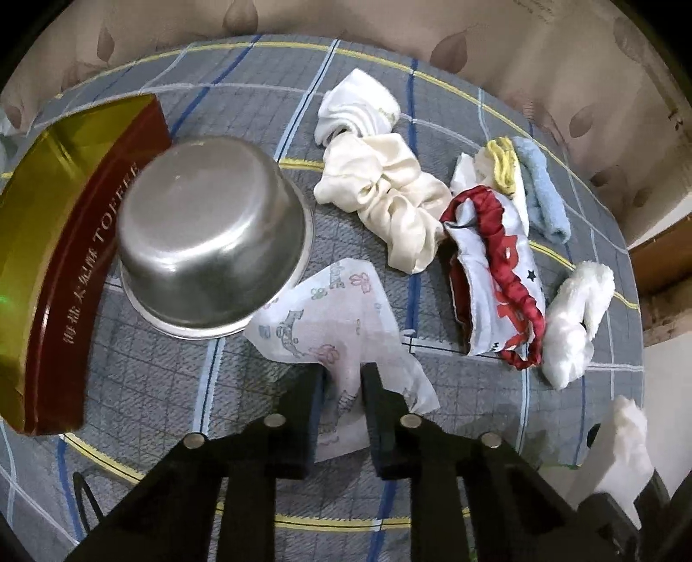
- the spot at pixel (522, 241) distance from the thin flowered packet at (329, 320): 6 inches.
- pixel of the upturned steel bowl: (208, 234)
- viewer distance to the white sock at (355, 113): 6 inches.
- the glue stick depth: Not in this picture.
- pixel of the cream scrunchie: (385, 203)
